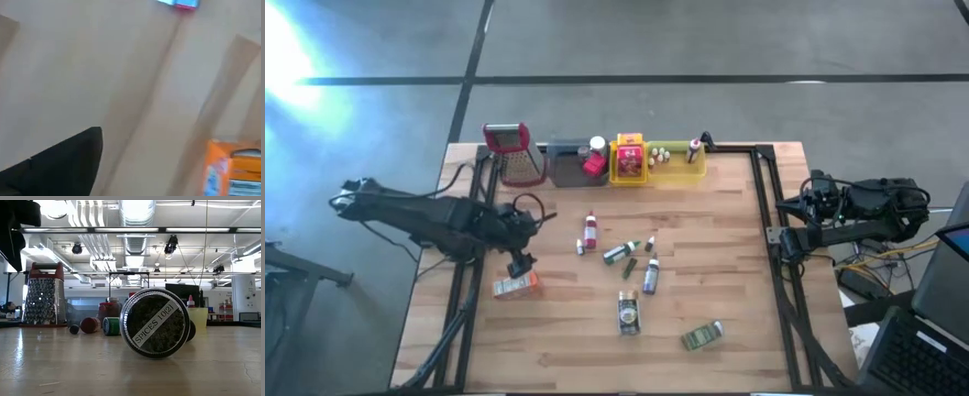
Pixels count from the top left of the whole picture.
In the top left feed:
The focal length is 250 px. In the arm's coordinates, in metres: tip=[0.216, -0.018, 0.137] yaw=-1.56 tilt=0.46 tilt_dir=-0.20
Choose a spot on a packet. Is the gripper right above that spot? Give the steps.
Packet: at (239, 184)
Going straight down, the gripper lands at: (164, 128)
Gap right in the image ≈ 0.047 m
Gap up in the image ≈ -0.037 m
Image right, in the arm's axes = (cos(yaw), sin(yaw)) = (cos(-1.56), sin(-1.56)) = (0.011, -1.000)
Image up, in the arm's axes = (-sin(yaw), cos(yaw)) = (1.000, 0.011)
Move = gap right * image right + gap up * image up = 0.047 * (0.011, -1.000) + (-0.037) * (1.000, 0.011) = (-0.036, -0.047) m
New position = tip + move = (0.216, -0.018) + (-0.036, -0.047) = (0.180, -0.065) m
Distance to move = sqrt((-0.036)^2 + (-0.047)^2) = 0.059 m
Lined up (within 0.02 m)? 0.059 >= 0.02, so no
